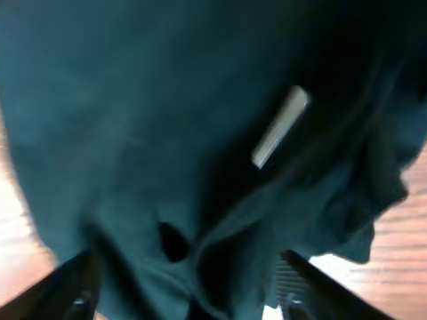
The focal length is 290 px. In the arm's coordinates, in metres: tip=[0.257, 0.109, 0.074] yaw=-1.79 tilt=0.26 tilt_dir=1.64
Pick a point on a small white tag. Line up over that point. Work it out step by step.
Small white tag: pixel (279, 127)
Going straight down, the gripper lands at: (223, 155)
Gap right in the image: about 0.027 m
Gap up in the image: about 0.021 m
Image right, in the arm's axes = (cos(yaw), sin(yaw)) = (cos(-1.79), sin(-1.79)) = (-0.217, -0.976)
Image up, in the arm's axes = (-sin(yaw), cos(yaw)) = (0.976, -0.217)
Move = gap right * image right + gap up * image up = 0.027 * (-0.217, -0.976) + 0.021 * (0.976, -0.217) = (0.015, -0.031) m
Target = tip + move = (0.257, 0.109) + (0.015, -0.031) = (0.272, 0.078) m
Distance to move = sqrt(0.015^2 + (-0.031)^2) = 0.034 m
Lined up before moving (within 0.02 m)? 0.034 >= 0.02, so no
